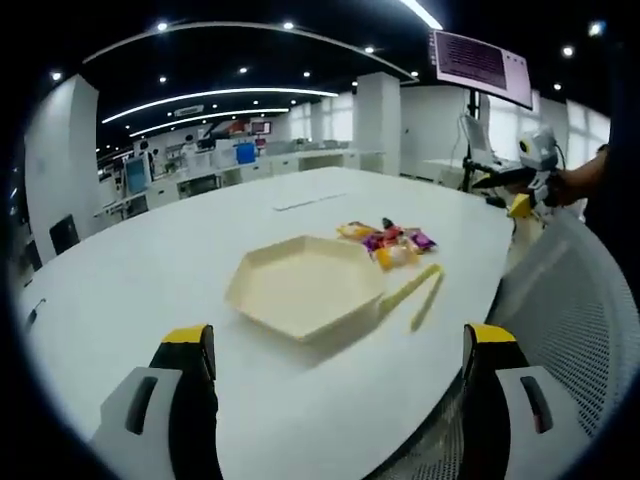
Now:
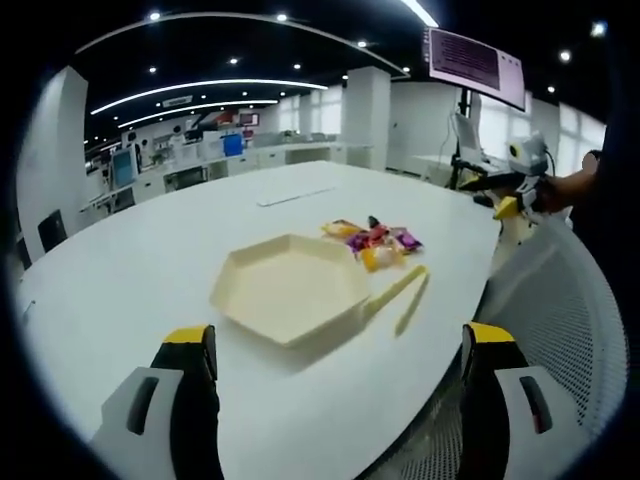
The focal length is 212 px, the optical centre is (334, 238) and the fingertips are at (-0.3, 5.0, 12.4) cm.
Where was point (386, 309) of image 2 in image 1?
[401, 306]
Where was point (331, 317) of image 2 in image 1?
[345, 313]
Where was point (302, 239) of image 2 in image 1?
[318, 240]
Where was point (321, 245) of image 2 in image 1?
[336, 246]
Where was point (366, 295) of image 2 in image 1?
[380, 292]
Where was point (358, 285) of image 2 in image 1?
[373, 283]
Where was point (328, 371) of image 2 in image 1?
[343, 367]
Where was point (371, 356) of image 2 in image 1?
[386, 352]
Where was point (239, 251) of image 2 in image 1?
[255, 252]
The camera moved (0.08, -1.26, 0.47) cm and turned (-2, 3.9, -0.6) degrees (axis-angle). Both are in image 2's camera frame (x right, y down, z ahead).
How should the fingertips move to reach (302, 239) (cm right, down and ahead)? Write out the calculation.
Match in image 1: (318, 240)
Lens distortion: small
Without the rotation = (318, 240) rotated by (2, -3.9, 0.6) degrees = (303, 232)
Shift in y = 232 - 239 = -7 px, too small to triangulate
Depth by eye ≈ 37.3 cm
Right of the camera = (x - centre x) · depth / focal length = (302 - 334) · 37.3 / 212 = -5.6 cm
Down from the camera = (y - centre y) · depth / focal length = (239 - 238) · 37.3 / 212 = 0.2 cm
From the fingertips = (right, down, depth) - fingertips = (-5.6, 0.2, 37.3) - (-0.3, 5.0, 12.4) = (-5.3, -4.8, 24.9) cm
Is that point where the fingertips would close? no
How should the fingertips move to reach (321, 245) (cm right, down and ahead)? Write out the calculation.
Match in image 1: (336, 246)
Lens distortion: small
Without the rotation = (336, 246) rotated by (2, -3.9, 0.6) degrees = (322, 239)
Shift in y = 239 - 245 = -6 px, too small to triangulate
Depth by eye ≈ 36.3 cm
Right of the camera = (x - centre x) · depth / focal length = (321 - 334) · 36.3 / 212 = -2.2 cm
Down from the camera = (y - centre y) · depth / focal length = (245 - 238) · 36.3 / 212 = 1.2 cm
From the fingertips = (right, down, depth) - fingertips = (-2.2, 1.2, 36.3) - (-0.3, 5.0, 12.4) = (-1.9, -3.8, 23.9) cm
Is that point where the fingertips would close? no
